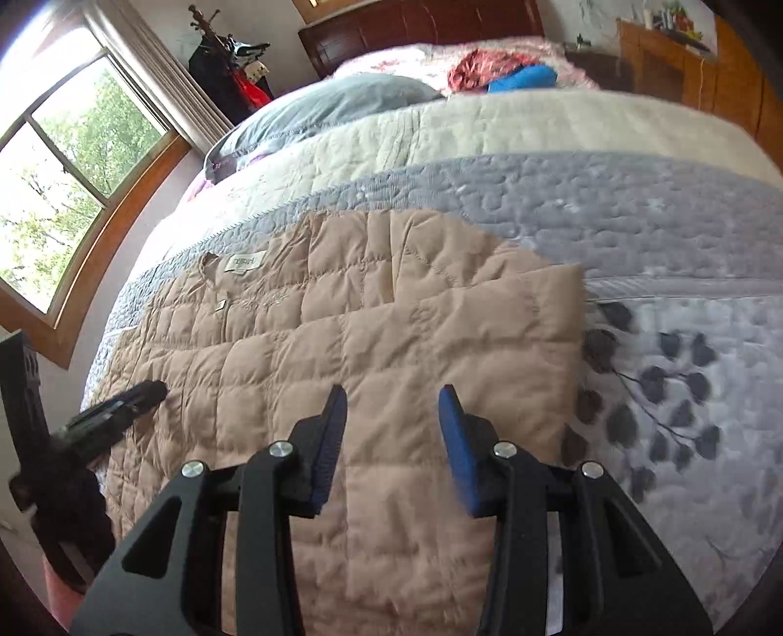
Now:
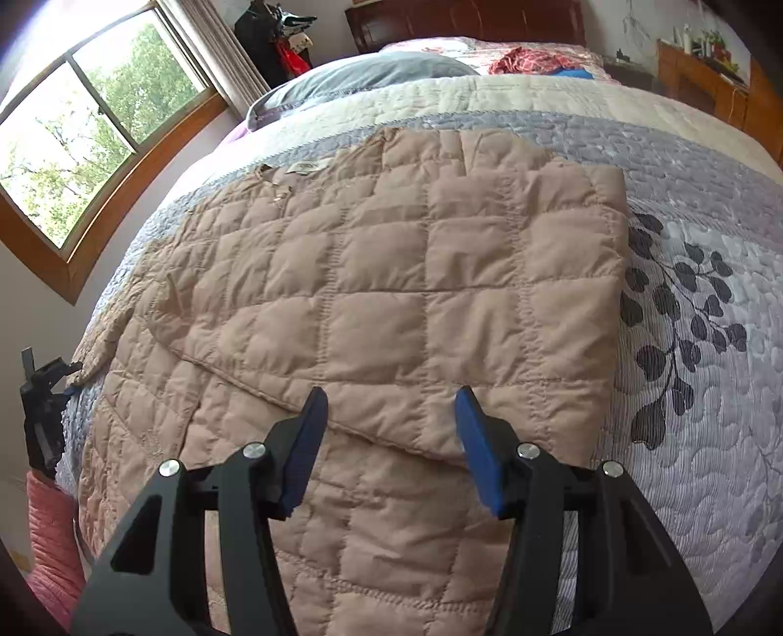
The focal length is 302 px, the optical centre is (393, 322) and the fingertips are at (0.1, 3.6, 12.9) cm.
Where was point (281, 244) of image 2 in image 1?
[220, 389]
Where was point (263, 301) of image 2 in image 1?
[217, 448]
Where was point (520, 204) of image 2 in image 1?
[438, 345]
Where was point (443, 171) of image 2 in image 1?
[368, 282]
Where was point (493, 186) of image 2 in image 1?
[409, 324]
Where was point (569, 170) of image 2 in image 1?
[506, 288]
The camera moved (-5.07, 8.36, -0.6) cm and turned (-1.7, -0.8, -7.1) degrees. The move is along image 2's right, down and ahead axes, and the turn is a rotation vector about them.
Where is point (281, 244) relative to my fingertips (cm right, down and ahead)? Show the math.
In image 1: (220, 389)
Lens distortion: too large to triangulate
Depth by eye ~ 20.8 cm
Right of the camera ~ -8.4 cm
Down from the camera ~ -5.7 cm
From the fingertips = (right, down, depth) - fingertips = (-8.4, -5.7, 20.8) - (0.1, 3.6, 12.9) = (-8.5, -9.3, 7.9) cm
Between the fingers? no
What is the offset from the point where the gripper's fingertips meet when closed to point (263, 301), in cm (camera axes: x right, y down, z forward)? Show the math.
In image 1: (217, 448)
Lens distortion: too large to triangulate
Depth by eye ~ 19.6 cm
Right of the camera ~ -9.1 cm
Down from the camera ~ -1.4 cm
From the fingertips = (right, down, depth) - fingertips = (-9.1, -1.4, 19.6) - (0.1, 3.6, 12.9) = (-9.2, -5.0, 6.7) cm
Between the fingers? no
